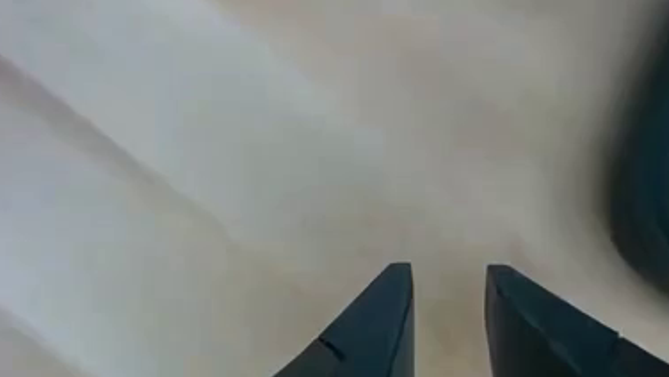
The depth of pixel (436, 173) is 0.15 m.
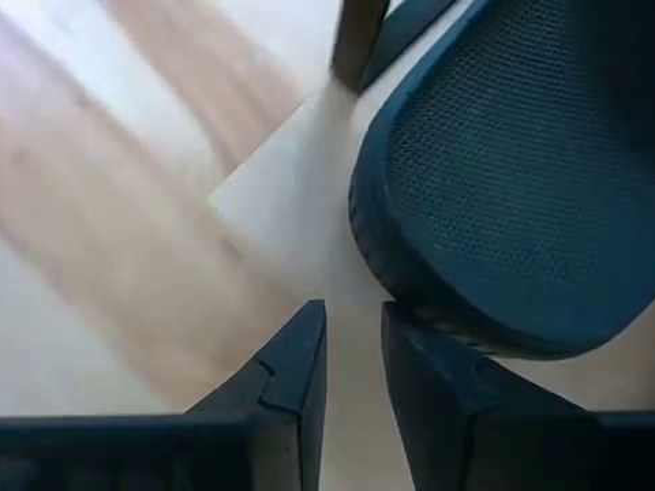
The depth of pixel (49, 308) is 0.12 m.
